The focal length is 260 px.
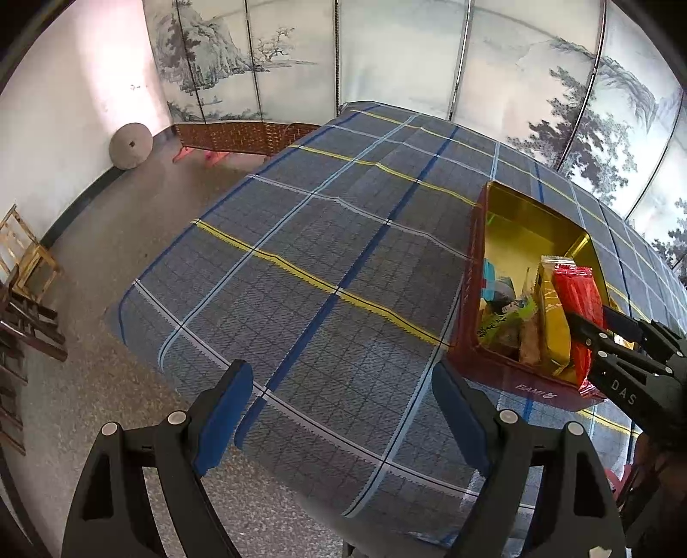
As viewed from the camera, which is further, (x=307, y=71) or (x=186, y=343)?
(x=307, y=71)

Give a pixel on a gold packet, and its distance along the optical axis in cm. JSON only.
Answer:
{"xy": [554, 313], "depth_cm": 15.6}

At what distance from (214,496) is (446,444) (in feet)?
2.72

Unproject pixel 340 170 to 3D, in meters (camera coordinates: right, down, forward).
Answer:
(-0.003, -0.173, 0.351)

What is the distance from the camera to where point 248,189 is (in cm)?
32.6

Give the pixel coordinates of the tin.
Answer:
(472, 275)

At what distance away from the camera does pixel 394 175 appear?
347 mm

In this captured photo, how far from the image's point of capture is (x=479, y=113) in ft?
2.50

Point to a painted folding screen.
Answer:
[387, 56]

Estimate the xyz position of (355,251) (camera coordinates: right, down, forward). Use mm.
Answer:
(13, -41, 265)

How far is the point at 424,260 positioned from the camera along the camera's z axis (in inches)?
10.23

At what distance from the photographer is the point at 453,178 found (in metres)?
0.35

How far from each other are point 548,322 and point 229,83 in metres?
1.67

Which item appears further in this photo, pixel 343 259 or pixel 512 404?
pixel 343 259

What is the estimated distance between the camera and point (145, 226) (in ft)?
4.13

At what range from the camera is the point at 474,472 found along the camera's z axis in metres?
0.15

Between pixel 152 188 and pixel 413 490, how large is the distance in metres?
2.18

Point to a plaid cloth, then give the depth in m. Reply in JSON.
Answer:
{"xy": [301, 258], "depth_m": 0.259}

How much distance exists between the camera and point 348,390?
18.9 cm

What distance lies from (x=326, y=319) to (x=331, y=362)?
0.04 m

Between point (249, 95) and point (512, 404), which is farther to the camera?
point (249, 95)
